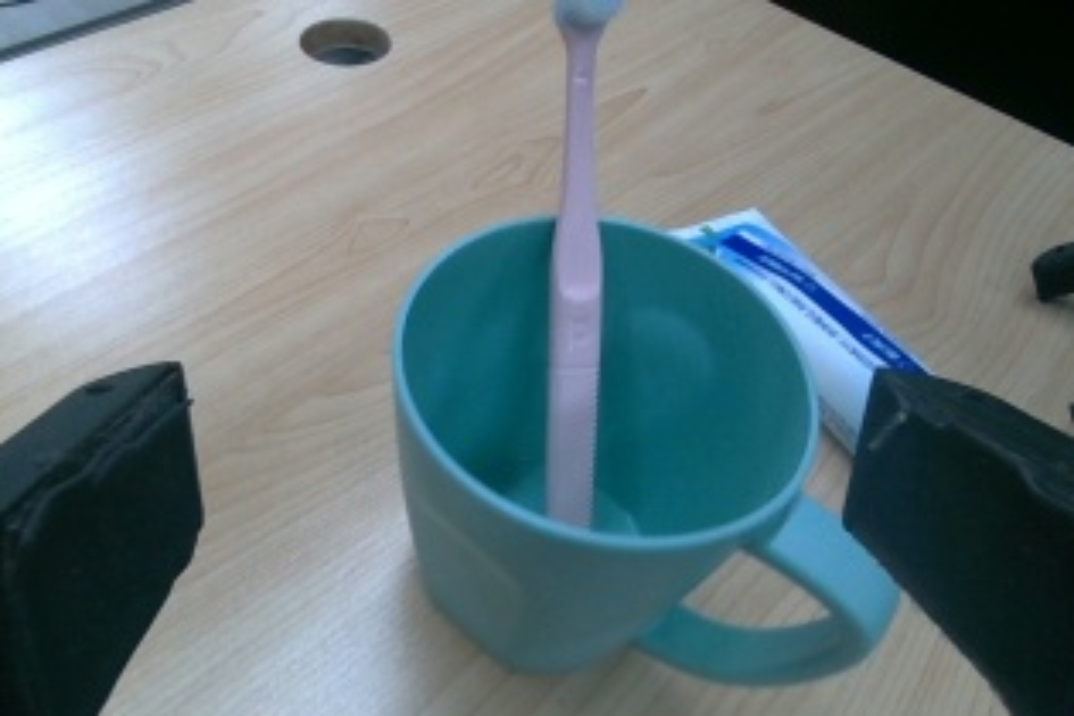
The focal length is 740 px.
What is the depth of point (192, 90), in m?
0.360
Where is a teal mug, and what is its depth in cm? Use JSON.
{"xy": [560, 591], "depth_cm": 15.0}
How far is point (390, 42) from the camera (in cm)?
40.2
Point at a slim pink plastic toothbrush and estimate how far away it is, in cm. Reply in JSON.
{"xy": [574, 342], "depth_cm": 17.6}
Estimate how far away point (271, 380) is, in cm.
26.4
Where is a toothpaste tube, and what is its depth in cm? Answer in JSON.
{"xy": [847, 346], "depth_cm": 26.1}
